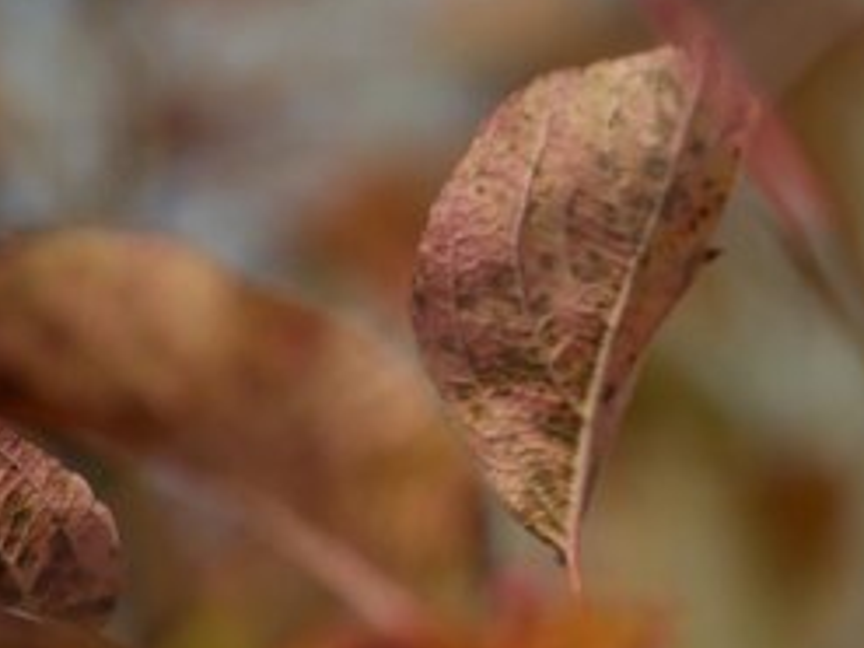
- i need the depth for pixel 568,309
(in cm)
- The camera is separated from pixel 568,309 by 35 centimeters.
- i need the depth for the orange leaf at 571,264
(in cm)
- The camera is separated from the orange leaf at 571,264 by 35 centimeters.
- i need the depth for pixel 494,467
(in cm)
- The camera is separated from pixel 494,467 by 35 centimeters.
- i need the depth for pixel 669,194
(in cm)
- The camera is separated from pixel 669,194 by 35 centimeters.
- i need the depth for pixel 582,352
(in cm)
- The camera is separated from pixel 582,352 by 35 centimeters.
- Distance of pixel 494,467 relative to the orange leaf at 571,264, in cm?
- Going straight from the orange leaf at 571,264 to pixel 494,467 covers 2 centimeters.
